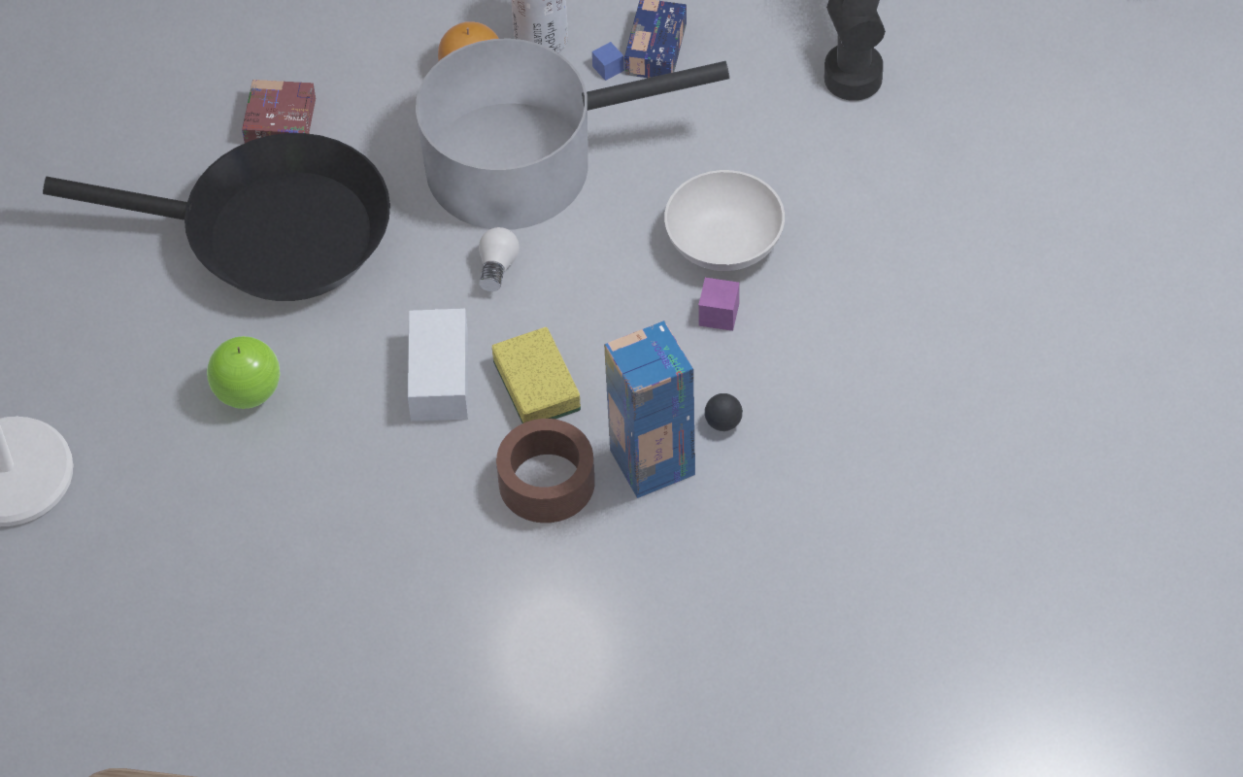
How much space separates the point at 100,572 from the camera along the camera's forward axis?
3627 millimetres

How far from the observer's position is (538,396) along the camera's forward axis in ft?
12.167

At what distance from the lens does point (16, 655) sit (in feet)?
11.708

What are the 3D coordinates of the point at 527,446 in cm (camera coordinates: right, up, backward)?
(-10.4, -6.4, -367.7)

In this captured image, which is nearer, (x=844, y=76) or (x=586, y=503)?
(x=586, y=503)

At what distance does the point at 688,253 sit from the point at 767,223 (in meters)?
0.118

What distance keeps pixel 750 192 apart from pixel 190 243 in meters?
0.653

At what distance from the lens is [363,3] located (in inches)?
161.41

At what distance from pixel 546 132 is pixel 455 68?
0.137 m

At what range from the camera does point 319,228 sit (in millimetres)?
3891

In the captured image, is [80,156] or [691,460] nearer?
[691,460]

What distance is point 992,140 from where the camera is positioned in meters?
3.945

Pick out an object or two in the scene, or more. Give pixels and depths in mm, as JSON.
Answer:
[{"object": "box", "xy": [438, 364], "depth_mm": 3717}, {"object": "bowl", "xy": [724, 219], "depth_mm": 3881}]

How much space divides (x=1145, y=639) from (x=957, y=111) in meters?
0.757

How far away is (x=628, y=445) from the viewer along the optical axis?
3.605 meters

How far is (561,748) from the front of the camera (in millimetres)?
3484

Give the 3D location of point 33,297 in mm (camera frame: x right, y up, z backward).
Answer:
(-683, 105, -3849)
